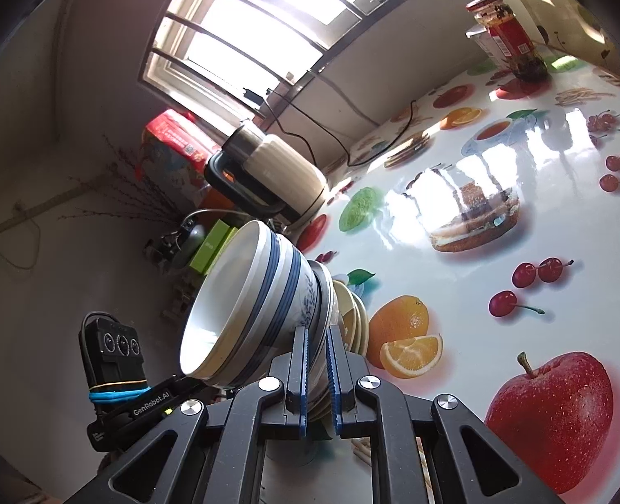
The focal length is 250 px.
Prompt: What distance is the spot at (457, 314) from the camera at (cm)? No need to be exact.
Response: 15 centimeters.

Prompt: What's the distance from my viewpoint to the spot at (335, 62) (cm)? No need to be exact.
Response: 48 centimeters.

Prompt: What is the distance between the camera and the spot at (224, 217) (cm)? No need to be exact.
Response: 69 centimeters.

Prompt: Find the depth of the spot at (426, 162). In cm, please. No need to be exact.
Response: 29 centimeters.

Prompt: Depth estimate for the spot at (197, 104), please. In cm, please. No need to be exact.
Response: 72 centimeters.

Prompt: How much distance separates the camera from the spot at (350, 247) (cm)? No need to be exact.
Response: 32 centimeters.

